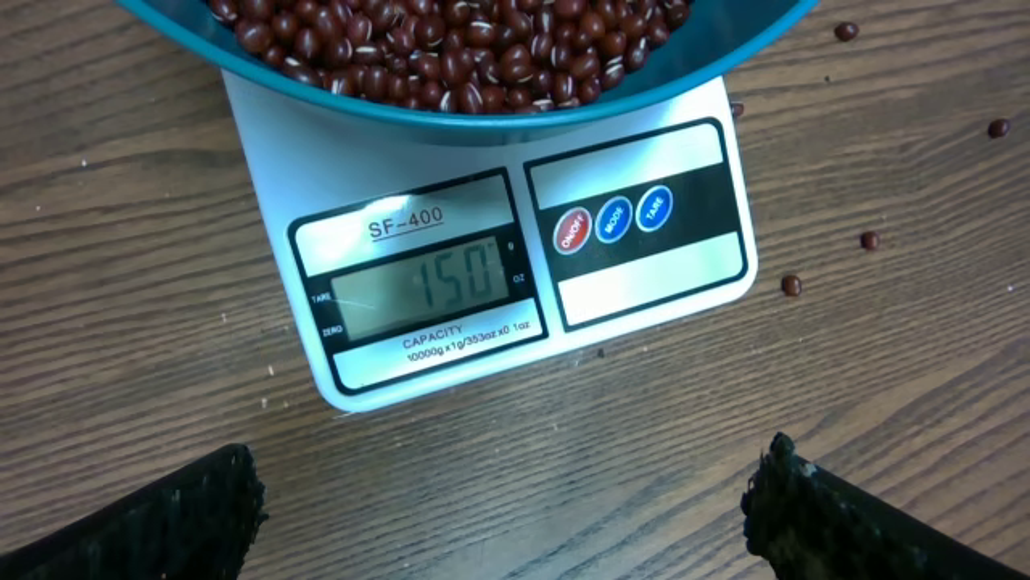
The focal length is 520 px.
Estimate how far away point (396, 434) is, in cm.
17.7
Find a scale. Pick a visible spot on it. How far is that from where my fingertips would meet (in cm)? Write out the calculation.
Where the fingertips would meet: at (512, 476), depth ≈ 9.5 cm
Scale: at (473, 258), depth ≈ 16.4 cm
Forward = object depth - fingertip depth = 16.4 - 9.5 = 6.9 cm
Right of the fingertips ≈ -1.3 cm
Down from the fingertips ≈ -4.4 cm
Total distance = √(forward² + right² + down²) = √(6.9² + (-1.3)² + (-4.4)²) = 8.3 cm
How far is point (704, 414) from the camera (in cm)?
19.3
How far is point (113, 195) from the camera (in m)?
0.17
